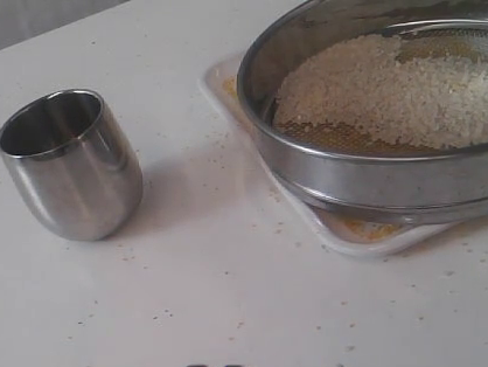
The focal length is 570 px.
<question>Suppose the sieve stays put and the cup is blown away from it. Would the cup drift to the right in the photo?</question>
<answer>no</answer>
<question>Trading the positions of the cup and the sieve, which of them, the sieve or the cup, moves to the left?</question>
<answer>the sieve</answer>
